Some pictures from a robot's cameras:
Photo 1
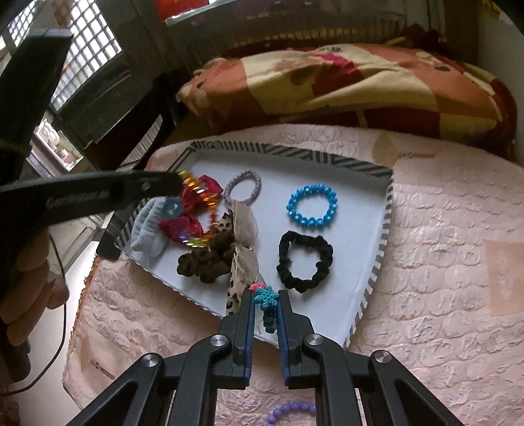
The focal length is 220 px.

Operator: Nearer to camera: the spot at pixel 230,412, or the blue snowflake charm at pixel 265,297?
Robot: blue snowflake charm at pixel 265,297
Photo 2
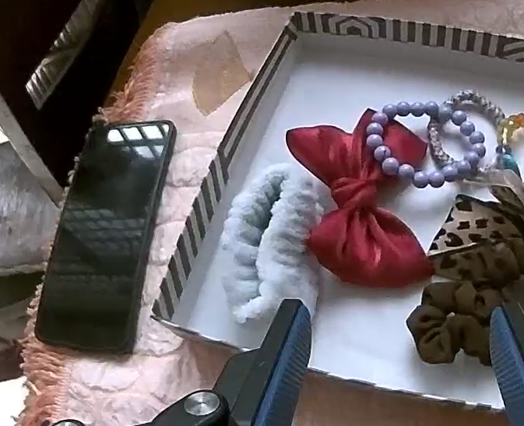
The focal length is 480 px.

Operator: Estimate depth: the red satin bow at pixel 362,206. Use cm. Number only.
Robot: 24.6
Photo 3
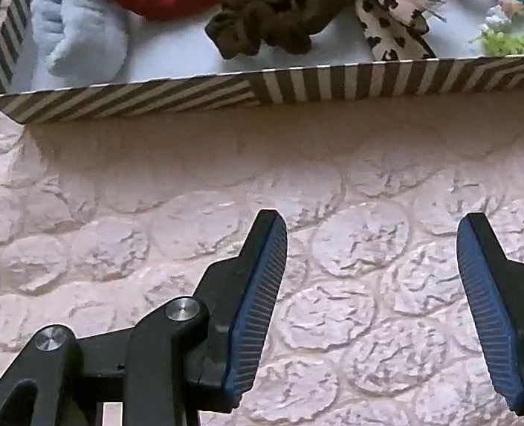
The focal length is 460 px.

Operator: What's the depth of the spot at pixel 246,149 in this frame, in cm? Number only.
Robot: 20.8
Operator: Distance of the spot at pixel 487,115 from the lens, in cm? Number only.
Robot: 18.9
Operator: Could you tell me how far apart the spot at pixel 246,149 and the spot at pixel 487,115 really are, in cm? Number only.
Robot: 11.3
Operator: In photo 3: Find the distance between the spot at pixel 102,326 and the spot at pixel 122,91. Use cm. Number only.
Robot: 10.8
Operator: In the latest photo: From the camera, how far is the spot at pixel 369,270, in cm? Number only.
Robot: 18.8
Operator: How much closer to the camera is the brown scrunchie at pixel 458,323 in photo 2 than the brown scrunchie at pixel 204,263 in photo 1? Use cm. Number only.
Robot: 3.8
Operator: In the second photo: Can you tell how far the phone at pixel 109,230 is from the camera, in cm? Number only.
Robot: 29.7
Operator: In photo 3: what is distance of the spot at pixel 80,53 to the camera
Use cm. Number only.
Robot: 19.4
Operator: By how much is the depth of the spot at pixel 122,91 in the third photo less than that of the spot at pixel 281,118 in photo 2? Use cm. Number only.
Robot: 12.4
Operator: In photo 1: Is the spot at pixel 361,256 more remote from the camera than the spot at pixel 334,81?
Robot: No.
